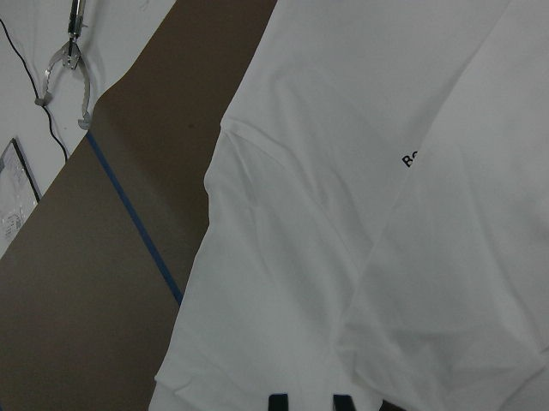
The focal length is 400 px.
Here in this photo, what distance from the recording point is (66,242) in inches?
19.58

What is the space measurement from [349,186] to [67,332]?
40.3 cm

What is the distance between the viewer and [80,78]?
0.653 metres

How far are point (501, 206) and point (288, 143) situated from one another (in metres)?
0.168

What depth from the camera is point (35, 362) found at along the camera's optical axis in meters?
0.525

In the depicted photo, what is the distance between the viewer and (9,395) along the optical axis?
0.556 m

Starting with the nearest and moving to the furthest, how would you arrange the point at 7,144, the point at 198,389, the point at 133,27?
the point at 198,389
the point at 133,27
the point at 7,144

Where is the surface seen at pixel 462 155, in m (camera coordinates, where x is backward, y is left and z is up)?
(-0.271, -0.128, 0.033)

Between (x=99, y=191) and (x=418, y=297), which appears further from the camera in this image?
(x=99, y=191)

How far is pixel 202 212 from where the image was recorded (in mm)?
387

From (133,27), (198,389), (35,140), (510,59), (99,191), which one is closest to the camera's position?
(510,59)

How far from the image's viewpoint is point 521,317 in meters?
0.250

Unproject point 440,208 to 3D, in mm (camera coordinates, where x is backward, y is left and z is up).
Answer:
(-277, -115, -3)

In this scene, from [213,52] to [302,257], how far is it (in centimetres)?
21.6

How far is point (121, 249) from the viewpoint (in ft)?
1.460

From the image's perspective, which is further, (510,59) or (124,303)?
(124,303)

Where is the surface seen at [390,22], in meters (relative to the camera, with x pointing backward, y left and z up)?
(-0.299, -0.087, 0.137)

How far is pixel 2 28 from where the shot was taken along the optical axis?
31.34 inches

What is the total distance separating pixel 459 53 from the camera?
0.274 meters

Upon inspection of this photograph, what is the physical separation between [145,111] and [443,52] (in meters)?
0.301

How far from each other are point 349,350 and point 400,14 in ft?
0.847

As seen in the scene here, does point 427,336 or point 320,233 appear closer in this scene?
point 427,336

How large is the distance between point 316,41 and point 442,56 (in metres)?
0.102
